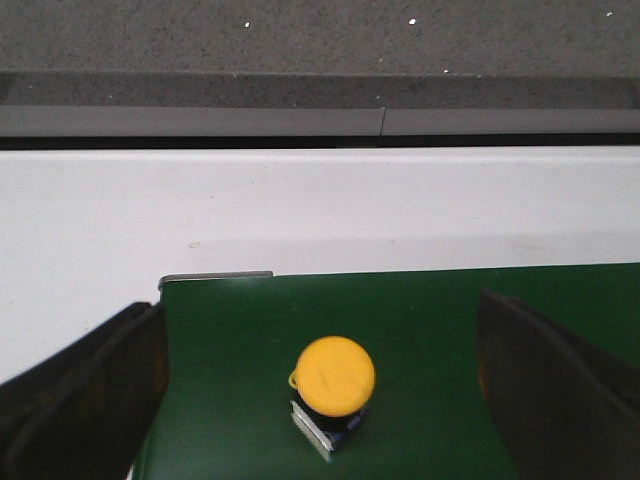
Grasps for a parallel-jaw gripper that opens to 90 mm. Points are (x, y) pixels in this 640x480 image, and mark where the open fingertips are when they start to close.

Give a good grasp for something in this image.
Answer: [[277, 382], [389, 399]]

